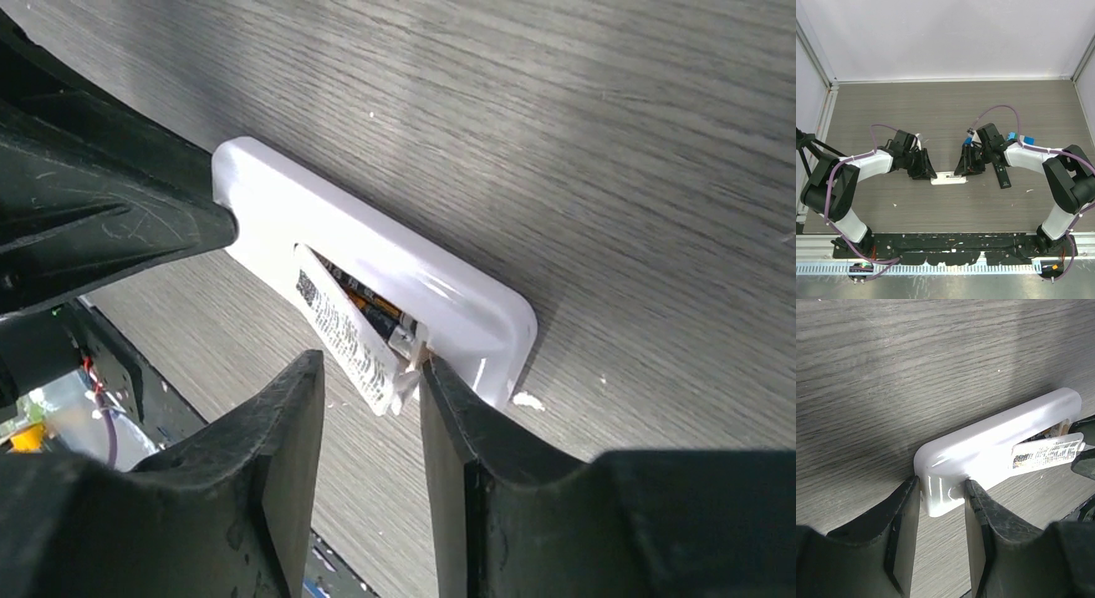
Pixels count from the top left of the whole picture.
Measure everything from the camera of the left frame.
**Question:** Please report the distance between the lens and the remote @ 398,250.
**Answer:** 15.6 centimetres or so.

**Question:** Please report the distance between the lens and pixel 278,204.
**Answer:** 17.5 centimetres or so.

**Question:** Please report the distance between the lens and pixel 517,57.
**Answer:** 12.4 centimetres or so.

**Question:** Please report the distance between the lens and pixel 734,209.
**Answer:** 10.9 centimetres or so.

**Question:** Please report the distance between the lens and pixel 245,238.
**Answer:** 19.0 centimetres or so.

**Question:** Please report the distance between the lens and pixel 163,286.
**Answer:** 30.9 centimetres or so.

